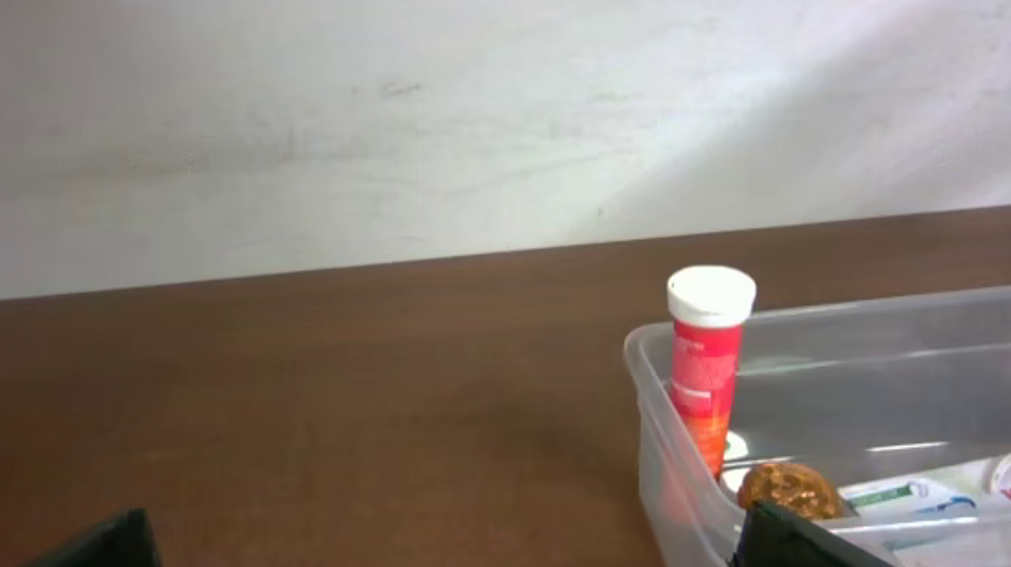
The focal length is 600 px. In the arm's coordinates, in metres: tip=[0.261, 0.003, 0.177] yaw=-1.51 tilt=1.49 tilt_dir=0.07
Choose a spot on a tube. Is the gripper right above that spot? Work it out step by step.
Tube: pixel (709, 363)
Going straight down, the gripper lands: below the image
Offset right in the image ≈ 0.104 m
Offset up in the image ≈ 0.146 m
Image right, in the arm's axes = (cos(yaw), sin(yaw)) = (cos(-1.51), sin(-1.51)) = (0.061, -0.998)
Image up, in the arm's axes = (-sin(yaw), cos(yaw)) = (0.998, 0.061)
Move = offset right × image right + offset up × image up = 0.104 × (0.061, -0.998) + 0.146 × (0.998, 0.061) = (0.152, -0.095) m
Target = tip + move = (0.261, 0.003) + (0.152, -0.095) = (0.413, -0.092) m
Length of the move = √(0.152² + (-0.095)²) = 0.179 m
Lined up (within 0.02 m)? 0.179 ≥ 0.02, so no
